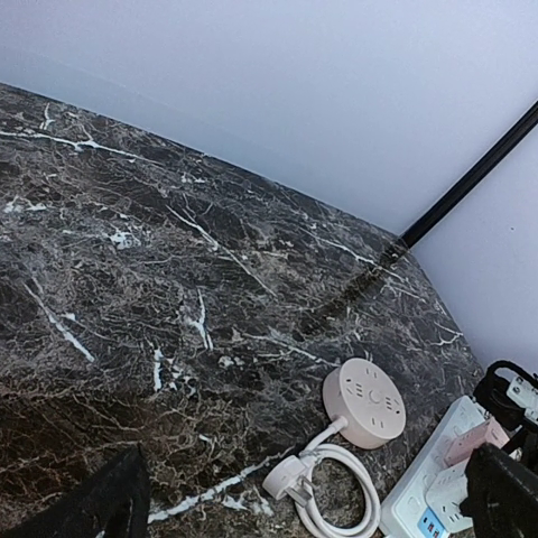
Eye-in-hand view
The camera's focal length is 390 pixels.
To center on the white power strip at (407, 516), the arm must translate right.
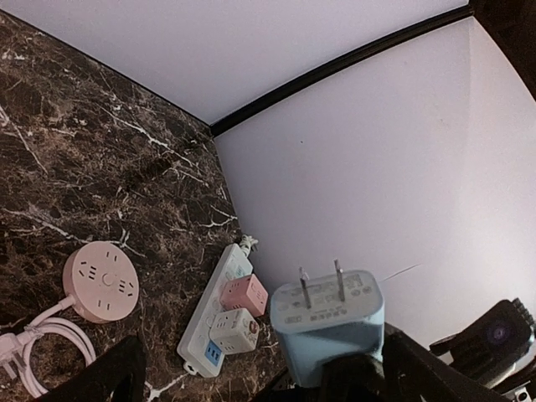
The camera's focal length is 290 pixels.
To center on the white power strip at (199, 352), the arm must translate left.
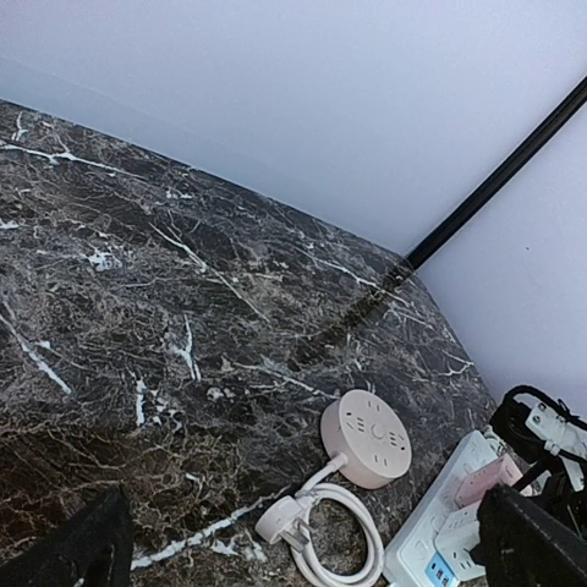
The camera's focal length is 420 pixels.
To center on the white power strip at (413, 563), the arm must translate right.
